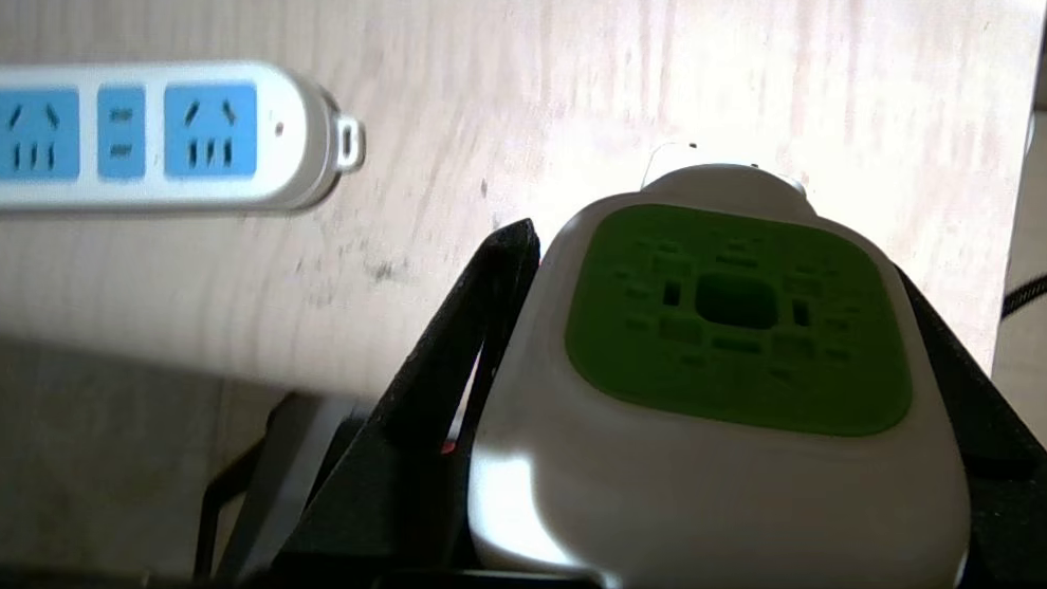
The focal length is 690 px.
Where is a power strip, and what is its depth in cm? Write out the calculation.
Position in the image: (160, 134)
Edges: (154, 63), (154, 209)
Apparent size = 209 - 63 = 146 px
Physical size ≈ 5.2 cm
Distance from the camera = focal length · physical size / apparent size = 690 · 5.2 / 146 = 24.6 cm
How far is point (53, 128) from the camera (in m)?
0.243
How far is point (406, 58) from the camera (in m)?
0.263
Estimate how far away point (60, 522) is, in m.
1.035
